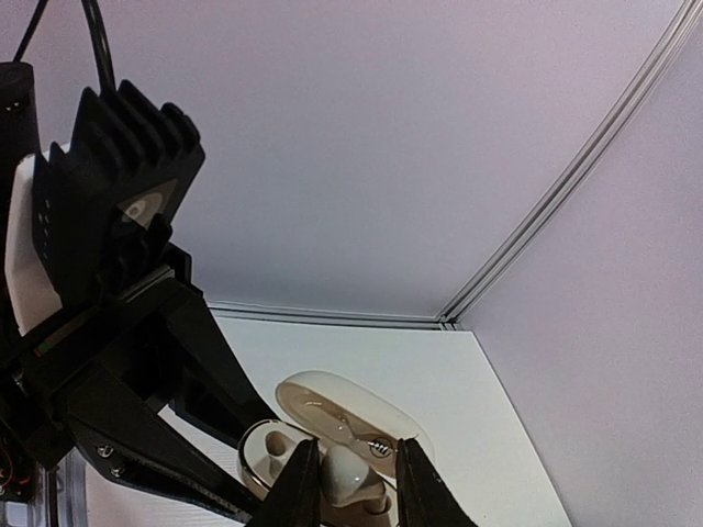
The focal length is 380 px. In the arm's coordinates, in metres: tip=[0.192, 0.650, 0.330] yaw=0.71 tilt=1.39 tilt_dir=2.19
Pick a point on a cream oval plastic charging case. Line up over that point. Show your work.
Cream oval plastic charging case: at (337, 412)
Where the gripper would land: (353, 459)
Error right in the image: about -0.007 m
Error up in the image: about 0.014 m
Image right, in the arm's axes = (cos(yaw), sin(yaw)) = (cos(0.71), sin(0.71)) = (0.758, 0.652)
Image up, in the arm's axes = (-sin(yaw), cos(yaw)) = (-0.652, 0.758)
Move = error right * image right + error up * image up = -0.007 * (0.758, 0.652) + 0.014 * (-0.652, 0.758) = (-0.014, 0.006) m
Target = tip + move = (0.192, 0.650) + (-0.014, 0.006) = (0.178, 0.656) m
Distance to move = sqrt((-0.014)^2 + 0.006^2) = 0.015 m
Already lined up (within 0.02 m)? 0.015 < 0.02, so yes
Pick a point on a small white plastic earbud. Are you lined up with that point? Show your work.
Small white plastic earbud: at (349, 482)
Where the gripper would land: (353, 459)
Error right in the image: about -0.001 m
Error up in the image: about -0.007 m
Image right, in the arm's axes = (cos(yaw), sin(yaw)) = (cos(0.71), sin(0.71)) = (0.758, 0.652)
Image up, in the arm's axes = (-sin(yaw), cos(yaw)) = (-0.652, 0.758)
Move = error right * image right + error up * image up = -0.001 * (0.758, 0.652) + (-0.007) * (-0.652, 0.758) = (0.004, -0.006) m
Target = tip + move = (0.192, 0.650) + (0.004, -0.006) = (0.196, 0.644) m
Distance to move = sqrt(0.004^2 + (-0.006)^2) = 0.007 m
Lined up (within 0.02 m)? 0.007 < 0.02, so yes
